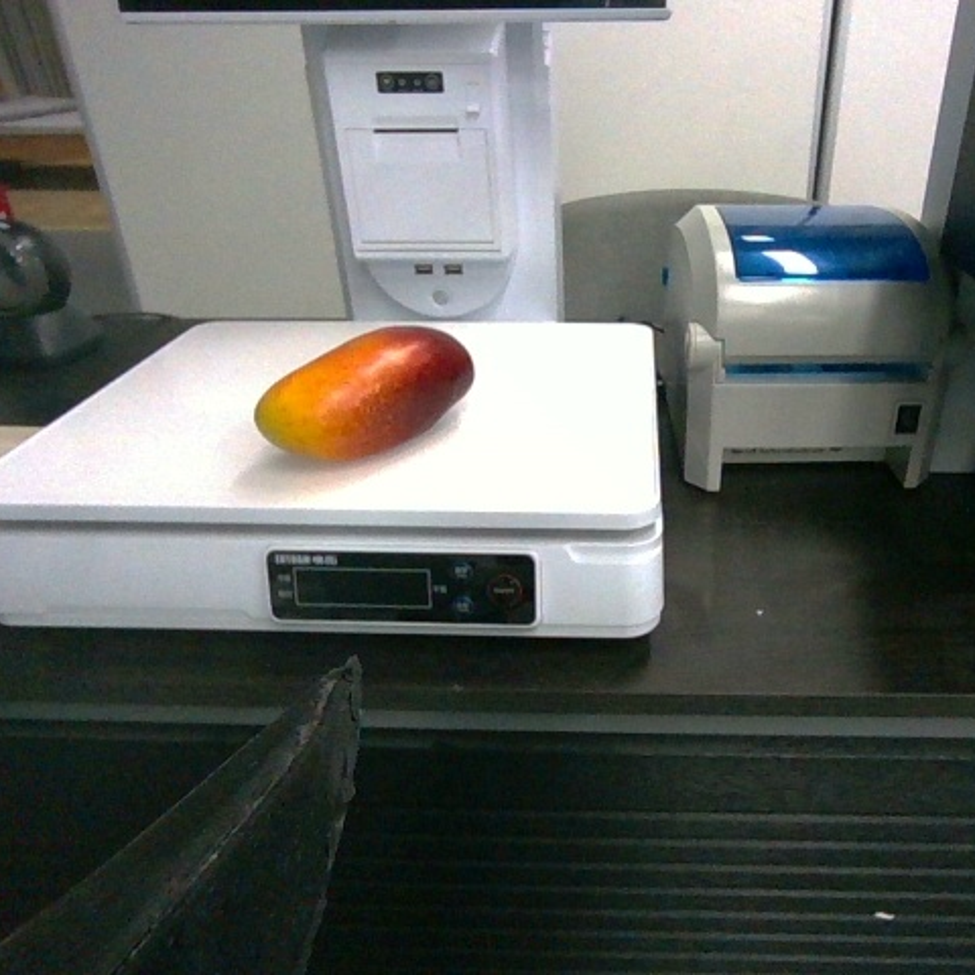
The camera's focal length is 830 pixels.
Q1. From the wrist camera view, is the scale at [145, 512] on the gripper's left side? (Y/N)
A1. Y.

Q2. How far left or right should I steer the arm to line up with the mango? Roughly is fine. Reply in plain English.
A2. For the mango: 0.13m left.

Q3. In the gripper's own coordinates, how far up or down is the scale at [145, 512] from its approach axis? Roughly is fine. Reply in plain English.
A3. Go 0.13m down.

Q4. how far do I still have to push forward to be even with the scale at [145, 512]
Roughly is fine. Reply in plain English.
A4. Approximately 0.25m.

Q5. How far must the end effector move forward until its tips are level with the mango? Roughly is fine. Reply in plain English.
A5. Looks like 0.30m.

